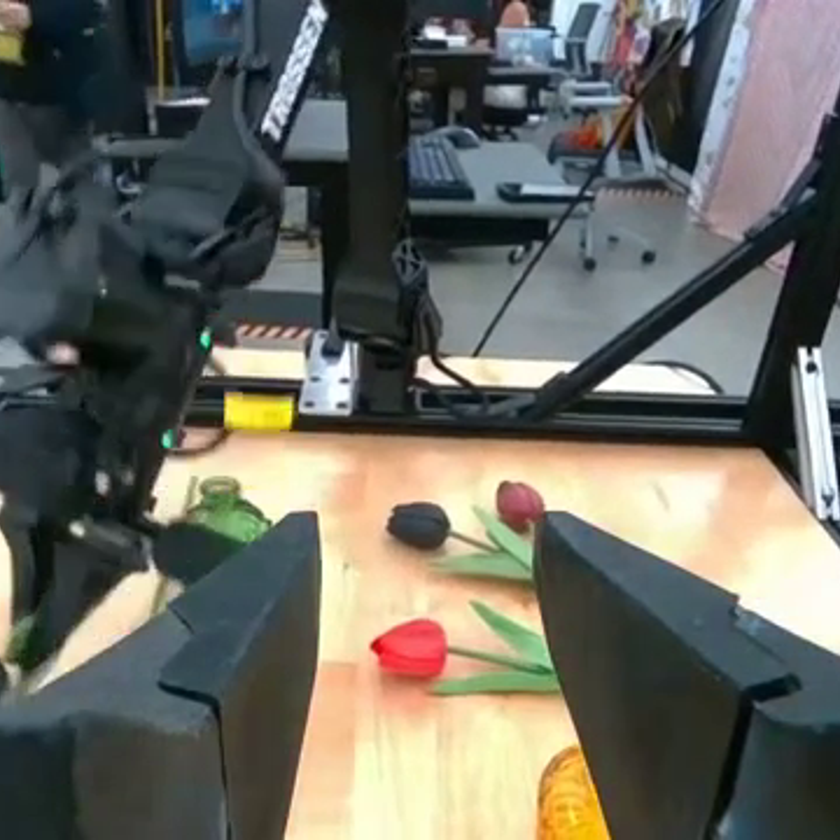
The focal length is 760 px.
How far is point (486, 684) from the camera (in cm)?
46.3
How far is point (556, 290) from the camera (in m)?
3.57
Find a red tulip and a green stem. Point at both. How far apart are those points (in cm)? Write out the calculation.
Red tulip: at (409, 649), depth ≈ 45.9 cm
Green stem: at (502, 661), depth ≈ 47.3 cm
Gap across the image ≈ 6.1 cm
Depth gap = 47.3 − 45.9 = 1.4 cm
Distance = √(gap across the image² + depth gap²) = √(6.1² + 1.4²) = 6.3 cm
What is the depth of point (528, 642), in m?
0.47
